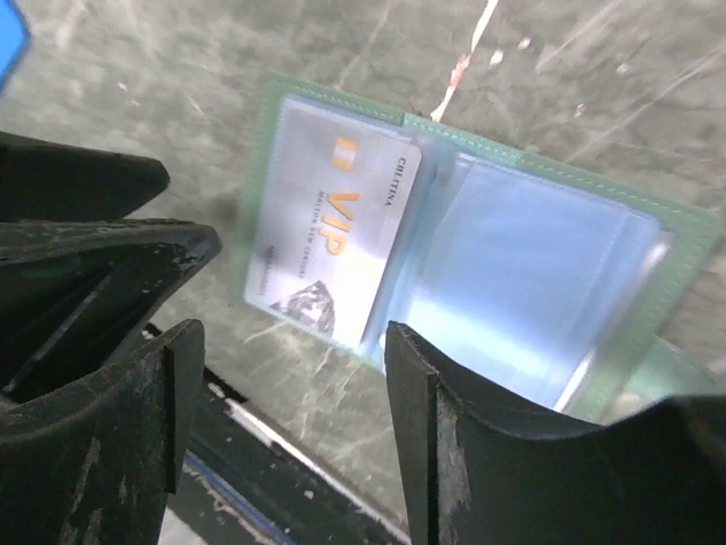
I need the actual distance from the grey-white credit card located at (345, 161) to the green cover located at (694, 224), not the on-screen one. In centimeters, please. 11.1 cm
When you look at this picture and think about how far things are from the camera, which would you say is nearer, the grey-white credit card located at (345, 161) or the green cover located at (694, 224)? the green cover
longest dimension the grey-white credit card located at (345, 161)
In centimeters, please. 8.9 cm
